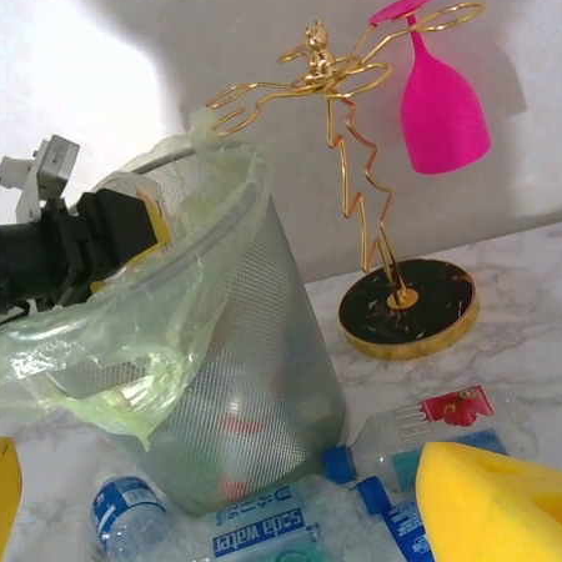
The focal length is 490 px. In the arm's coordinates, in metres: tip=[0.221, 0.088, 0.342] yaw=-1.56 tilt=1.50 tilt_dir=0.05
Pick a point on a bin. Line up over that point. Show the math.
Bin: pixel (241, 349)
Spot straight below the gripper: below the image
Gap right in the image ≈ -0.047 m
Gap up in the image ≈ 0.217 m
Image right, in the arm's axes = (cos(yaw), sin(yaw)) = (cos(-1.56), sin(-1.56)) = (0.011, -1.000)
Image up, in the arm's axes = (-sin(yaw), cos(yaw)) = (1.000, 0.011)
Move = gap right * image right + gap up * image up = -0.047 * (0.011, -1.000) + 0.217 * (1.000, 0.011) = (0.216, 0.049) m
New position = tip + move = (0.221, 0.088) + (0.216, 0.049) = (0.437, 0.137) m
Distance to move = sqrt(0.216^2 + 0.049^2) = 0.221 m
Lined up before moving (within 0.02 m)? 0.221 >= 0.02, so no
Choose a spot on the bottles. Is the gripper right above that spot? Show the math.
Bottles: pixel (269, 536)
Spot straight below the gripper: below the image
Gap right in the image ≈ -0.087 m
Gap up in the image ≈ 0.165 m
Image right, in the arm's axes = (cos(yaw), sin(yaw)) = (cos(-1.56), sin(-1.56)) = (0.011, -1.000)
Image up, in the arm's axes = (-sin(yaw), cos(yaw)) = (1.000, 0.011)
Move = gap right * image right + gap up * image up = -0.087 * (0.011, -1.000) + 0.165 * (1.000, 0.011) = (0.164, 0.089) m
New position = tip + move = (0.221, 0.088) + (0.164, 0.089) = (0.385, 0.177) m
Distance to move = sqrt(0.164^2 + 0.089^2) = 0.187 m
Lined up (within 0.02 m)? 0.187 >= 0.02, so no
